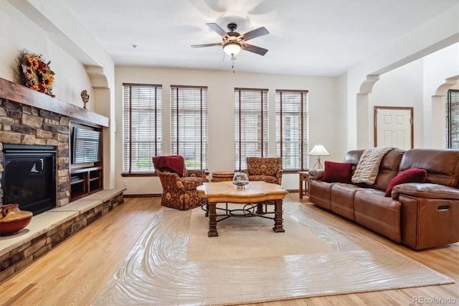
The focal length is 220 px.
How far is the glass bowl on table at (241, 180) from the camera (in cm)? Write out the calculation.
Edges: (240, 171), (240, 188)
Physical size ≈ 24.1 cm
Size in the image = 188 - 171 = 17 px
Distance = focal length · physical size / size in the image = 220 · 24.1 / 17 = 311.9 cm
